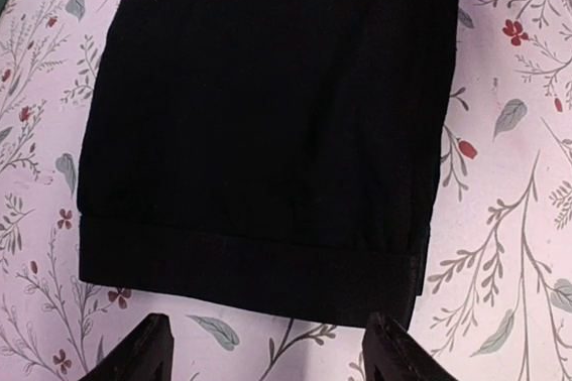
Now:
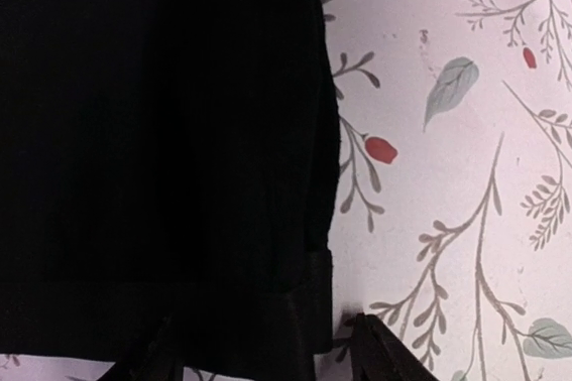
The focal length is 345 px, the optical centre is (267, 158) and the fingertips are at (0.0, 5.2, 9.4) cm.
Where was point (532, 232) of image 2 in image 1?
[555, 216]
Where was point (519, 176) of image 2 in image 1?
[548, 179]
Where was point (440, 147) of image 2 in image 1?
[502, 153]
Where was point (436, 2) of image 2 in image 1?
[503, 60]
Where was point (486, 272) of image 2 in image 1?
[528, 238]
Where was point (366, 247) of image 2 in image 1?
[457, 210]
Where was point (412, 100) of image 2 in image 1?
[486, 121]
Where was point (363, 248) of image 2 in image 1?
[455, 211]
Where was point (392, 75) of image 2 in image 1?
[476, 103]
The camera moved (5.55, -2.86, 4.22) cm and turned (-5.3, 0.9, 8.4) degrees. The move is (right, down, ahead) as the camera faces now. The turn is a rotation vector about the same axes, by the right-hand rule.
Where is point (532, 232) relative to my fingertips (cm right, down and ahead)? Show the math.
Same point in image 1: (555, 216)
Lens distortion: too large to triangulate
Estimated depth: about 8.9 cm
Right of the camera: about 8.8 cm
Down from the camera: about 2.5 cm
Offset = (right, down, depth) - fingertips = (8.8, 2.5, 8.9) - (0.0, 5.2, 9.4) = (8.8, -2.7, -0.5) cm
If I closed now, would that point be between the fingertips? no
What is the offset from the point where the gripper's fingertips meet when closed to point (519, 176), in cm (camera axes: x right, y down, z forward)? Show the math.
Same point in image 1: (548, 179)
Lens distortion: too large to triangulate
Estimated depth: about 9.3 cm
Right of the camera: about 8.3 cm
Down from the camera: about 0.6 cm
Offset = (right, down, depth) - fingertips = (8.3, 0.6, 9.3) - (0.0, 5.2, 9.4) = (8.3, -4.6, -0.1) cm
If I closed now, would that point be between the fingertips? no
